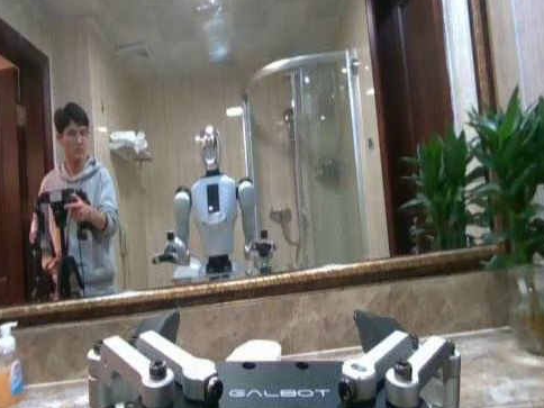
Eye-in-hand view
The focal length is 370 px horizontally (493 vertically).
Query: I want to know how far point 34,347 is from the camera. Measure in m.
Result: about 0.817 m
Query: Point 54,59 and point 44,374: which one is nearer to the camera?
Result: point 44,374
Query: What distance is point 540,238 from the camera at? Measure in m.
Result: about 0.677 m
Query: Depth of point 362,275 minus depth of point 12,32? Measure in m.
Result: about -1.209 m
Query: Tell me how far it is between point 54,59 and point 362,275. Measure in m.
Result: about 2.388 m
